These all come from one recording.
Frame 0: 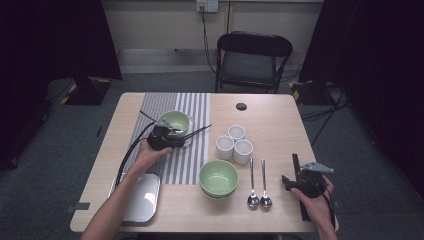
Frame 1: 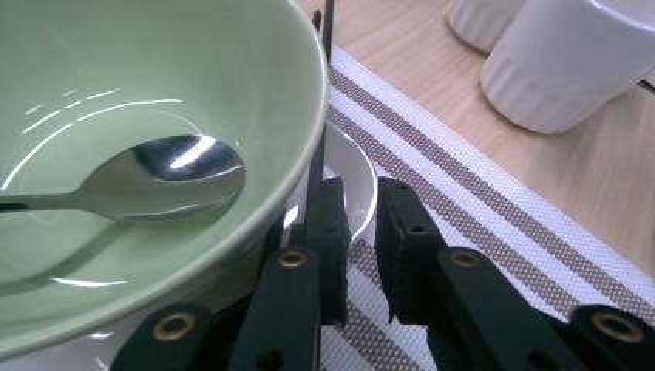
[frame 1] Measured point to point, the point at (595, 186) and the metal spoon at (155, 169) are 211 millimeters apart.
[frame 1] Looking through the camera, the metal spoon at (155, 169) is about 109 millimeters away.
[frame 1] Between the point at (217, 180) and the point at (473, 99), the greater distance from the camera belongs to the point at (473, 99).
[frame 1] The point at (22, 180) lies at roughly 114 millimeters from the camera.
